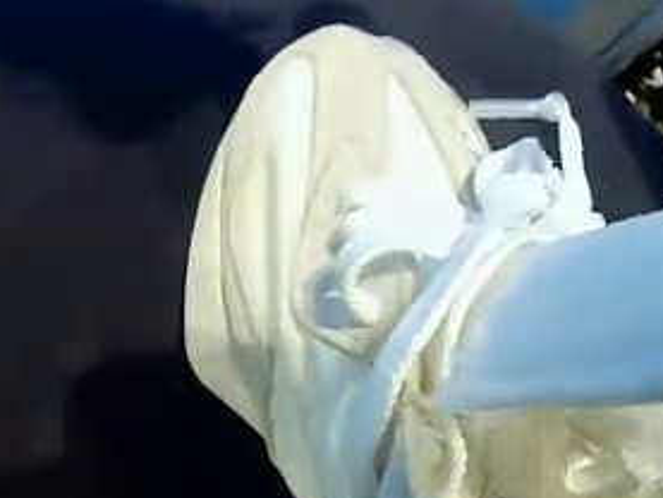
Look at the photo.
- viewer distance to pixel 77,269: 225mm
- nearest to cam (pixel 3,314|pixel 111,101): pixel 3,314
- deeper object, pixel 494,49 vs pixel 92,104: pixel 494,49
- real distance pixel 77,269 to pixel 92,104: 102mm
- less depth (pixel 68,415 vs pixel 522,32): pixel 68,415
